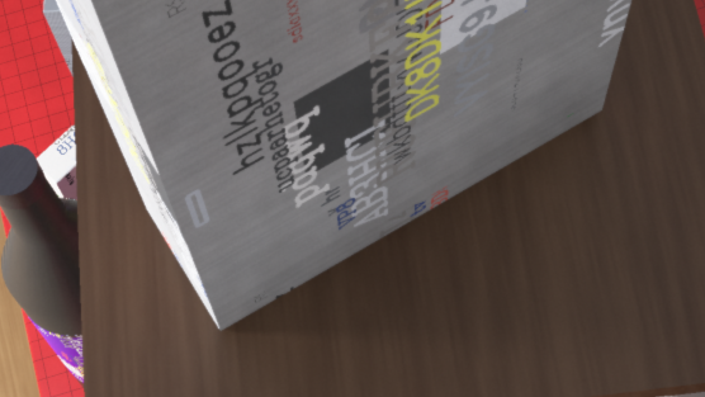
What's the range from the camera to the surface at column 204, row 76? In metres, please.
0.326 m.
What's the range from the camera to the surface at column 419, row 13? In metres, please.
0.361 m.
What's the range from the camera to the surface at column 531, row 217? In metres, please.
0.482 m.
What's the range from the camera to the surface at column 306, row 301? In metres, please.
0.471 m.
What's the range from the camera to the surface at column 321, row 126? In metres, please.
0.382 m.
What's the range from the camera to the surface at column 124, row 266? In metres, please.
0.480 m.
How much is the distance from the surface at column 204, row 76 to the surface at column 531, row 217? In metres, please.
0.191 m.
The surface at column 369, row 118: more than 0.54 m from the lens or not?
No.
